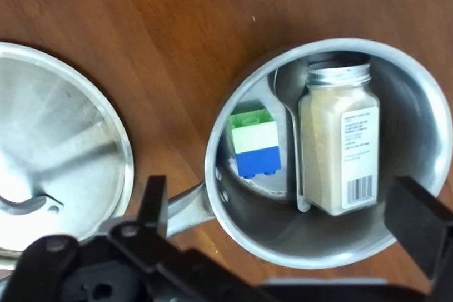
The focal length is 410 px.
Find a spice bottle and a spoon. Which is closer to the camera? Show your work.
Spice bottle: pixel (338, 147), depth ≈ 27.4 cm
Spoon: pixel (294, 153), depth ≈ 31.1 cm
Comparison: 27.4 < 31.1
Closer to the camera: spice bottle
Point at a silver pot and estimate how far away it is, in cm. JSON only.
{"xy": [443, 124], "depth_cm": 24.9}
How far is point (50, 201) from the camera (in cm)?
32.6
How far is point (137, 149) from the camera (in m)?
0.33
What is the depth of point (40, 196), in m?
0.33
